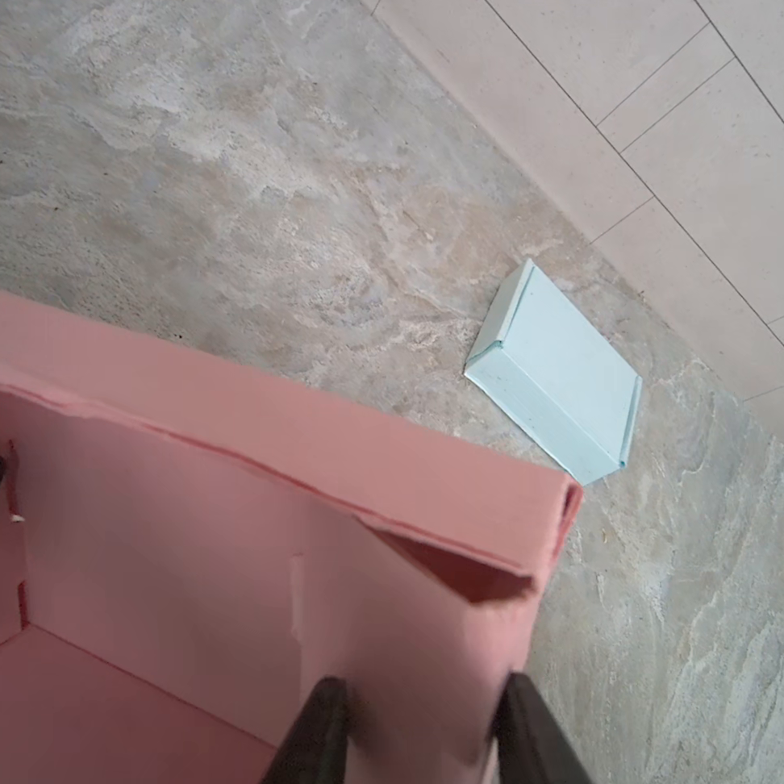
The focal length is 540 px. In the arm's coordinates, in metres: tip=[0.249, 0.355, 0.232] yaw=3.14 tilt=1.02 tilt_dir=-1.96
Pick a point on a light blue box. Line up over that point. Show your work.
Light blue box: pixel (540, 364)
Where the gripper would land: (406, 708)
Error right in the picture ≈ 0.235 m
Error up in the picture ≈ 0.212 m
Picture right, in the arm's axes = (cos(yaw), sin(yaw)) = (cos(3.14), sin(3.14)) = (-1.000, 0.002)
Picture up, in the arm's axes = (-sin(yaw), cos(yaw)) = (-0.002, -1.000)
Move = error right · picture right + error up · picture up = 0.235 · (-1.000, 0.002) + 0.212 · (-0.002, -1.000) = (-0.235, -0.212) m
Goal = tip + move = (0.249, 0.355) + (-0.235, -0.212) = (0.014, 0.143) m
Distance to move = √((-0.235)² + (-0.212)²) = 0.316 m
Lined up before the move (within 0.02 m)? 0.316 ≥ 0.02, so no
